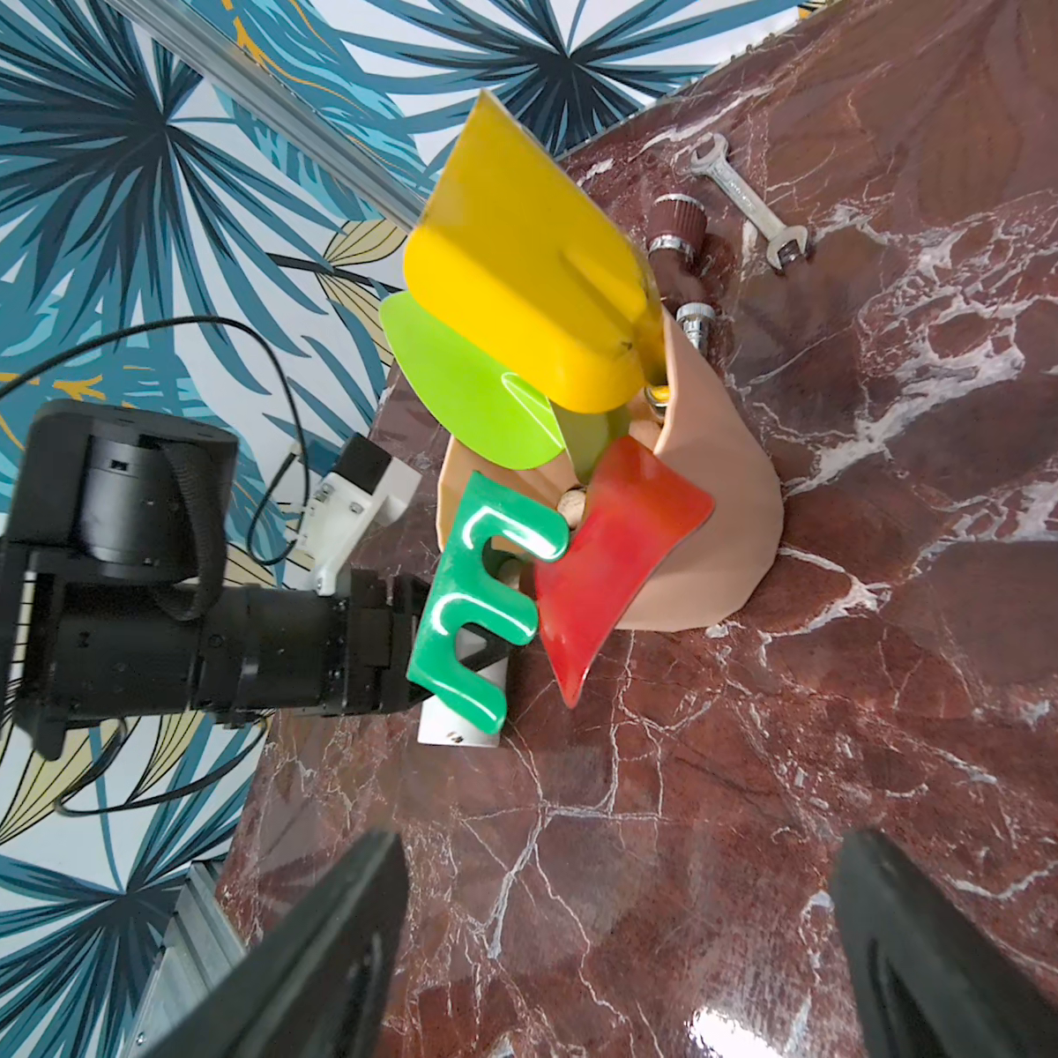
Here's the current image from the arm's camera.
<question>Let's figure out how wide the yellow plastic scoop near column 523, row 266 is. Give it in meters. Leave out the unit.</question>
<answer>0.059</answer>
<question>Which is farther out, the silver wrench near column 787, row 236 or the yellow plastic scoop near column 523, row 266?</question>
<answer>silver wrench</answer>
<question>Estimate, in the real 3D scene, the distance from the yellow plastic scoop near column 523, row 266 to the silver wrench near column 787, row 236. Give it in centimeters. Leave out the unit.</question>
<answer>23.4</answer>
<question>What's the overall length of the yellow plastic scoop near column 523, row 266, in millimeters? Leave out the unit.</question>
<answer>84</answer>
